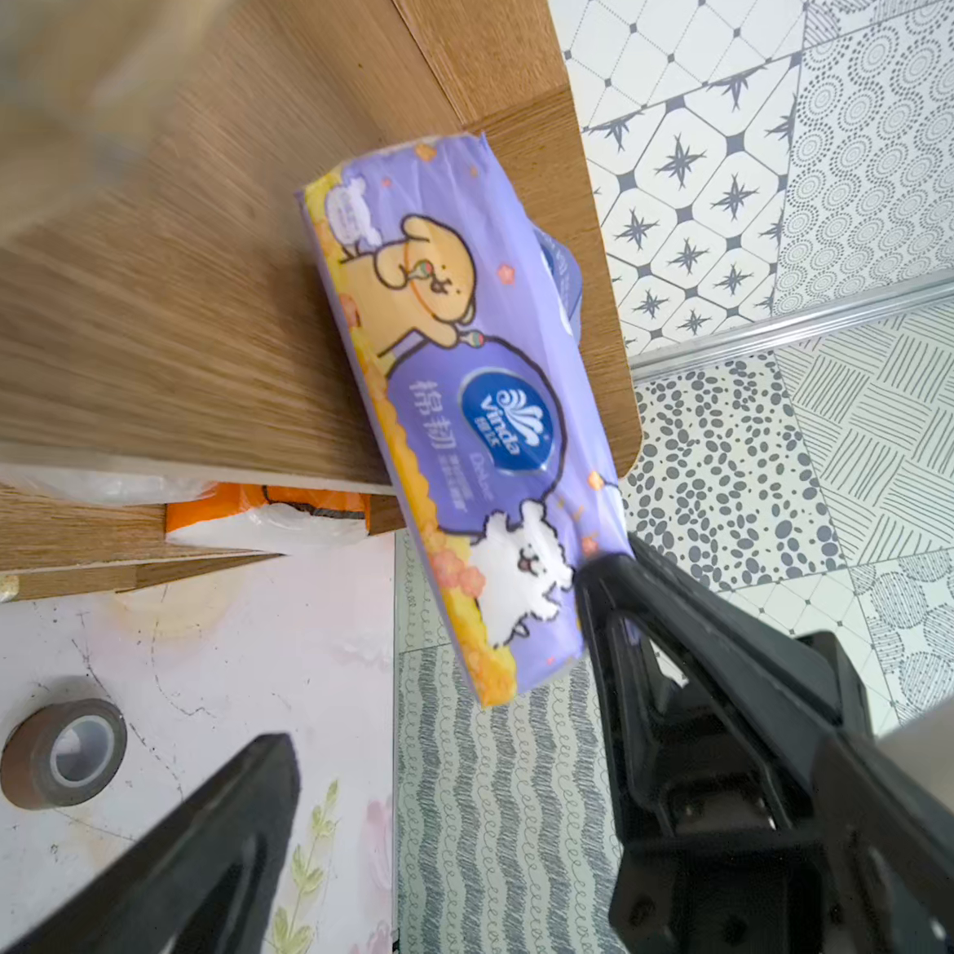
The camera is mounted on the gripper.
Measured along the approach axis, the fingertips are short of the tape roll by 6.2 inches.
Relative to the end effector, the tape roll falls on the left.
